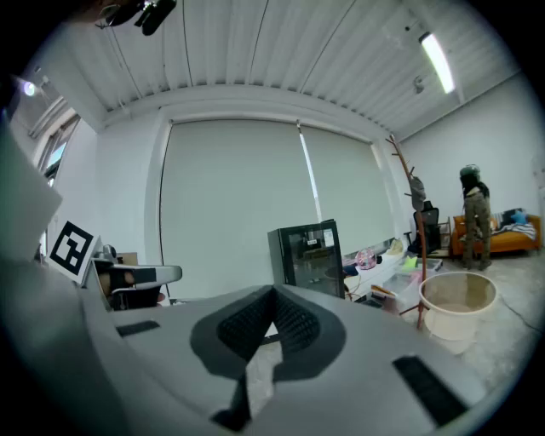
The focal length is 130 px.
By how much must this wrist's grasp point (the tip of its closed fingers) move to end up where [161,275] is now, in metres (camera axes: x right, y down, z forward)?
(-0.150, 0.025, 0.031)

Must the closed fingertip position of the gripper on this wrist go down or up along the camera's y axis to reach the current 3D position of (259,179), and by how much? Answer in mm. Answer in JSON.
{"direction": "up", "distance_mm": 496}

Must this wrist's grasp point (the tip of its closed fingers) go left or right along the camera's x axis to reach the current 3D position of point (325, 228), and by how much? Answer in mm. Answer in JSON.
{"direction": "right", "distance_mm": 330}

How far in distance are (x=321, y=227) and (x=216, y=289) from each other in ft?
3.603

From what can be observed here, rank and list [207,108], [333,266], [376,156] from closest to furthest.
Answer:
[333,266], [207,108], [376,156]

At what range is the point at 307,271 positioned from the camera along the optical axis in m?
0.698

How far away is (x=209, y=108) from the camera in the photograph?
1.206 metres

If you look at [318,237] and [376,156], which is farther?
[376,156]

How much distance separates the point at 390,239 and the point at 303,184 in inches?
83.49

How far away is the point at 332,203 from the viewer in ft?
5.133

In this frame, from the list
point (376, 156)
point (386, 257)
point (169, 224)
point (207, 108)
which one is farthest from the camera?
point (376, 156)

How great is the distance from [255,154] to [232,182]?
0.441 m

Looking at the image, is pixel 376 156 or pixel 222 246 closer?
pixel 222 246

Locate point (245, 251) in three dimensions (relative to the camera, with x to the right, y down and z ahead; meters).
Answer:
(-0.273, 0.310, 1.212)

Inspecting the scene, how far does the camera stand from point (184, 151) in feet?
3.863

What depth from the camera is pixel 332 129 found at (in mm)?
1775

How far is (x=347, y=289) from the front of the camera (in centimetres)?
118.8

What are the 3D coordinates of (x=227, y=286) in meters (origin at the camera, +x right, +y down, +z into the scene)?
(-0.443, 0.644, 1.117)

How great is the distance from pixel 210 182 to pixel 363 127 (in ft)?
9.187

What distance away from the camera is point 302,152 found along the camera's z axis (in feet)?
5.140

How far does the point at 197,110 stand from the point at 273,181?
53.56 inches

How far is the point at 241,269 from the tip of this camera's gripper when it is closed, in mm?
1192

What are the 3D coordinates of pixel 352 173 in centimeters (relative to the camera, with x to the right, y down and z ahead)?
(123.1, -73.2, 176.6)

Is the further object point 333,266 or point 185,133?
point 185,133

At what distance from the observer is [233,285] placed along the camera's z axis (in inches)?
44.61

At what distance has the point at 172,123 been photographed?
1159 mm

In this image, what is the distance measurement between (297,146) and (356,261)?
68.37 inches
